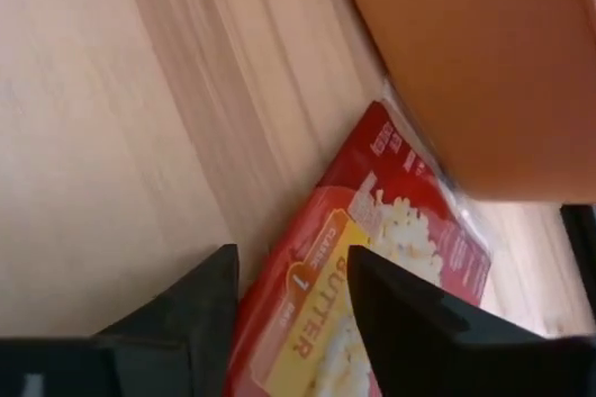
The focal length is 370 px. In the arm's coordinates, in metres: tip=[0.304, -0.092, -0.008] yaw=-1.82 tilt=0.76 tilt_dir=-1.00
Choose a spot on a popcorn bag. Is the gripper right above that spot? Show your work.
Popcorn bag: at (292, 367)
Where the gripper would land: (295, 257)
Error right in the image ~ -0.001 m
Error up in the image ~ -0.031 m
Image right, in the arm's axes = (cos(yaw), sin(yaw)) = (cos(-1.82), sin(-1.82)) = (-0.247, -0.969)
Image up, in the arm's axes = (-sin(yaw), cos(yaw)) = (0.969, -0.247)
Move = error right * image right + error up * image up = -0.001 * (-0.247, -0.969) + (-0.031) * (0.969, -0.247) = (-0.030, 0.009) m
New position = tip + move = (0.304, -0.092) + (-0.030, 0.009) = (0.274, -0.083) m
Length of the move = sqrt((-0.030)**2 + 0.009**2) = 0.031 m
Lined up (within 0.02 m)? 0.031 >= 0.02, so no
